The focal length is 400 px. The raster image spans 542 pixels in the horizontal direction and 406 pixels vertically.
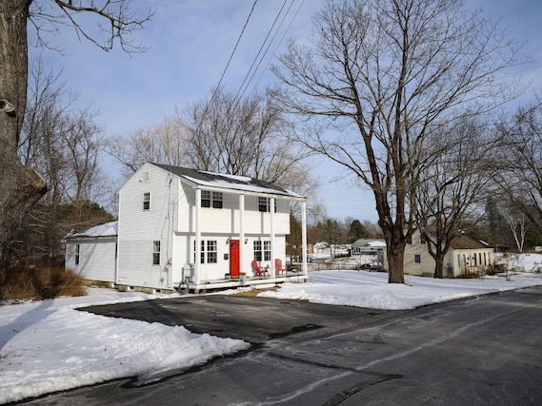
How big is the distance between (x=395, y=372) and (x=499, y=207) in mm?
39603

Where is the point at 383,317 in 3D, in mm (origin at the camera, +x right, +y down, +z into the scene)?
(3167, 3220, 11079)

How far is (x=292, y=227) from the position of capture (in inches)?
2422

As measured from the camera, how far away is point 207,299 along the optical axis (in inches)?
617

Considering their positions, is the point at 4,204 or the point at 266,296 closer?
the point at 4,204

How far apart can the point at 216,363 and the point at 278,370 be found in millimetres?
1112

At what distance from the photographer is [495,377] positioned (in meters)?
5.29

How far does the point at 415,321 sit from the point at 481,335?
2.01m

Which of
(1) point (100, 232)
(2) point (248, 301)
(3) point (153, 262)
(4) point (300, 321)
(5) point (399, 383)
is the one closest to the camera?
(5) point (399, 383)

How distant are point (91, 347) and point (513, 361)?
289 inches

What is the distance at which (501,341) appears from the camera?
7.63 metres

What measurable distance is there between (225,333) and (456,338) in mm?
4880

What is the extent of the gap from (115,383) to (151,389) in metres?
0.71

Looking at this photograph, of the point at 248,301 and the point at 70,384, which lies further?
the point at 248,301

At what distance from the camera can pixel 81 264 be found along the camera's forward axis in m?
25.6

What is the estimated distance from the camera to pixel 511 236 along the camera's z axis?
73722 millimetres

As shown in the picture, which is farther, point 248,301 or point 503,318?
point 248,301

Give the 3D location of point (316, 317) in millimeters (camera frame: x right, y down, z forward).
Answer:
(1289, 3220, 11122)

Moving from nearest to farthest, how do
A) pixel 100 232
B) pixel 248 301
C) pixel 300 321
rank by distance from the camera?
1. pixel 300 321
2. pixel 248 301
3. pixel 100 232

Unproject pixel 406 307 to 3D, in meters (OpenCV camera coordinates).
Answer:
(4.44, 3.44, 12.90)

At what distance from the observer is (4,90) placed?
223 inches

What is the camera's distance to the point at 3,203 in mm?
5377

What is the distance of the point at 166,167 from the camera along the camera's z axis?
66.8 ft
